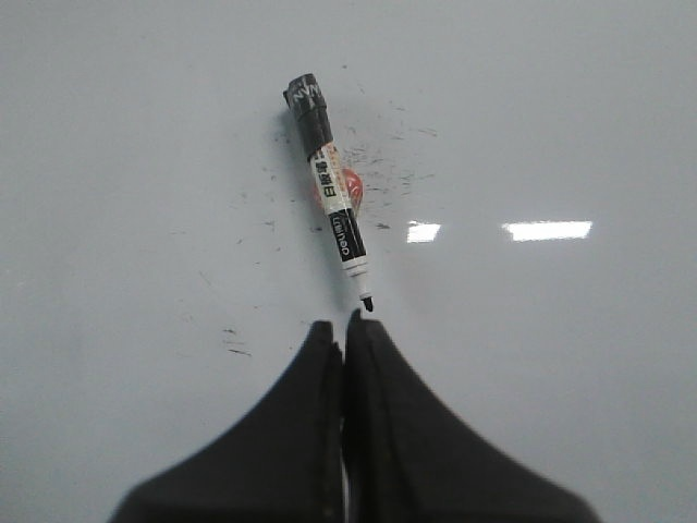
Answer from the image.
[request] From this vantage point, how far off is the spot at (267, 85)? Roughly is fine.
[reply] 0.33 meters
[request] For this image, is the board seen at (566, 121) less than 0.7 meters away from the camera? Reply YES or NO.
[reply] YES
[request] What depth would a depth sensor at the camera report for the marker pen seen at (332, 193)? Roughly is fine.
[reply] 0.30 meters
[request] Taking 0.48 meters as the threshold, is the spot at (668, 192) beyond it from the camera? Reply YES or NO.
[reply] NO
[request] How far does the camera sit from the spot at (418, 347)? Roughly is fine.
[reply] 0.32 meters
[request] Work out how far the spot at (535, 342) is from the camera's viewpoint. Roughly is fine.
[reply] 0.32 meters
